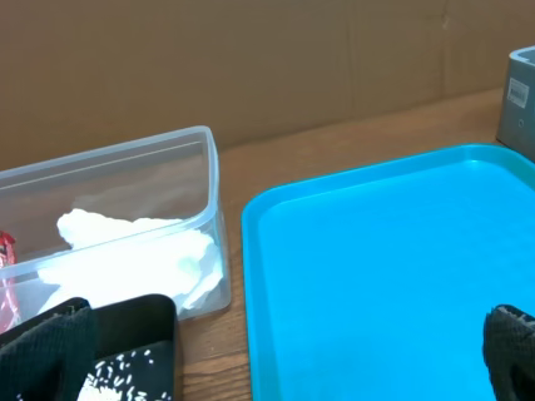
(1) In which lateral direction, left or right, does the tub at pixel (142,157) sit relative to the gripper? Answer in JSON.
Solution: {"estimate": "left"}
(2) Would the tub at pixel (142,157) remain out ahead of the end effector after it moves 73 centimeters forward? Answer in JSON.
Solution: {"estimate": false}
